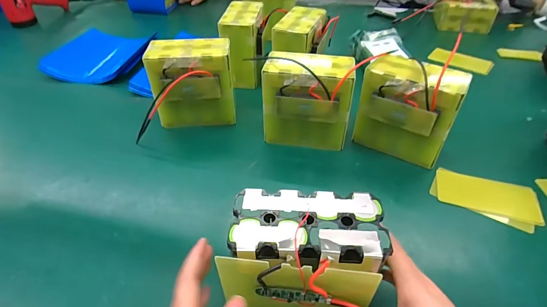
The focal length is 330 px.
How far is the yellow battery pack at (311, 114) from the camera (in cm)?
55.5
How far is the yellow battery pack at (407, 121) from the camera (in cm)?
52.7
